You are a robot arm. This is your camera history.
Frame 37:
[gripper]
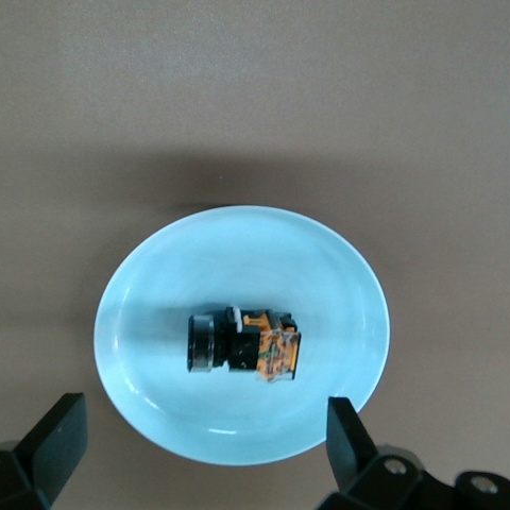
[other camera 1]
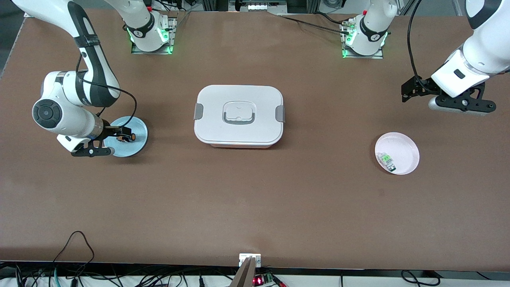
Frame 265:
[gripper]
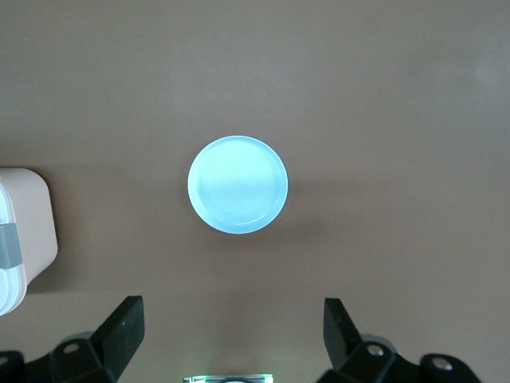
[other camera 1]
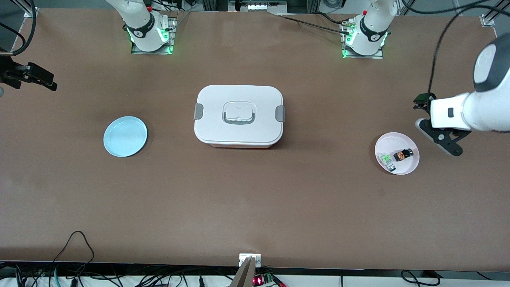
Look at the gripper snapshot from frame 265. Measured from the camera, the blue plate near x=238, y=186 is 0.585 meters away.
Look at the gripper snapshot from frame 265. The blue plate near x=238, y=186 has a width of 0.185 meters.
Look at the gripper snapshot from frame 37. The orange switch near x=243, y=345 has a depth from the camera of 0.239 meters.
